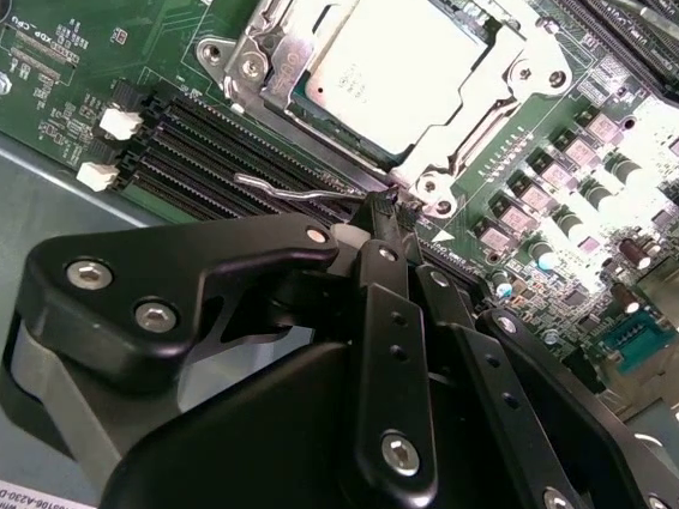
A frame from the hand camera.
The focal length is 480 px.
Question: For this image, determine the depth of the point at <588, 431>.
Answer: Approx. 9.1 cm.

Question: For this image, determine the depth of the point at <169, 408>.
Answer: Approx. 7.1 cm.

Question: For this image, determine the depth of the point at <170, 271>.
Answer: Approx. 8.1 cm.

